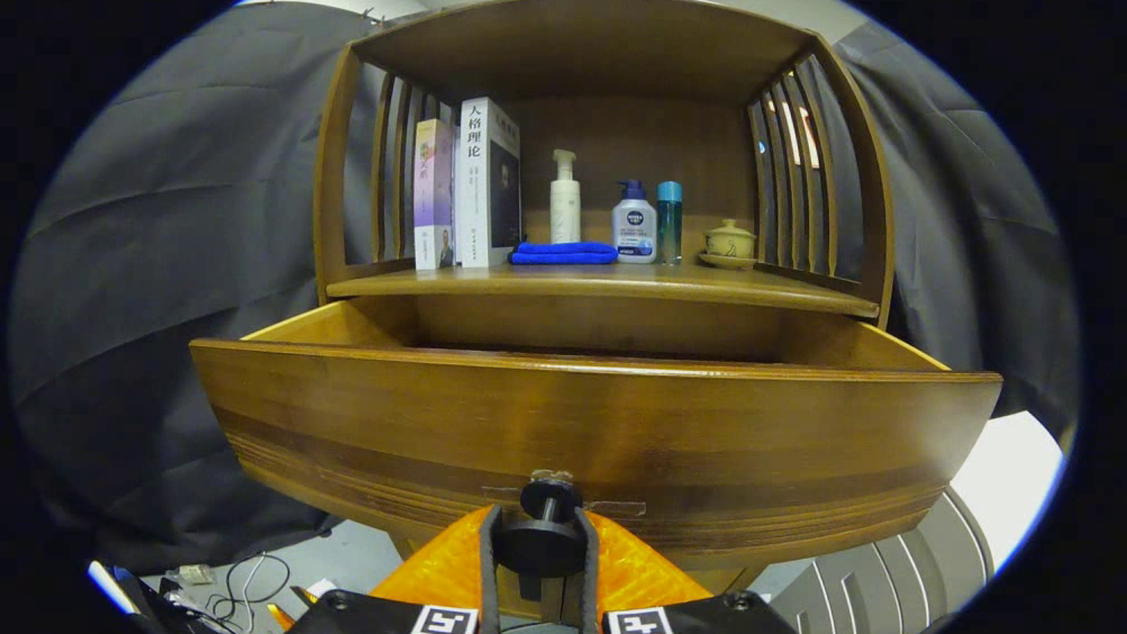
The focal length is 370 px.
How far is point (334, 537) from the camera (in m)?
0.874
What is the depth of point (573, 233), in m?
0.483
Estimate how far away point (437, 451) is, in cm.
16.2
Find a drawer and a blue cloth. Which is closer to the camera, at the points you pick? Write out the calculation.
Drawer: at (760, 428), depth ≈ 13.1 cm
Blue cloth: at (570, 252), depth ≈ 43.8 cm
Comparison: 13.1 < 43.8
Answer: drawer
